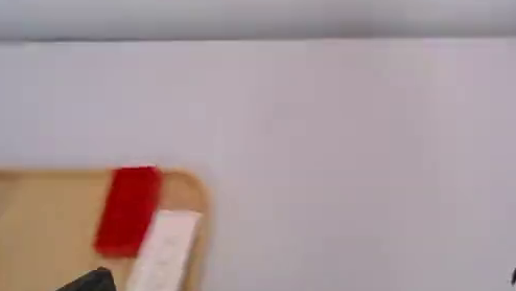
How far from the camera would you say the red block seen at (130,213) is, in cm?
29.0 cm

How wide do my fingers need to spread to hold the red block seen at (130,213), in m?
0.035 m

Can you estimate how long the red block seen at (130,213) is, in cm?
6.8 cm

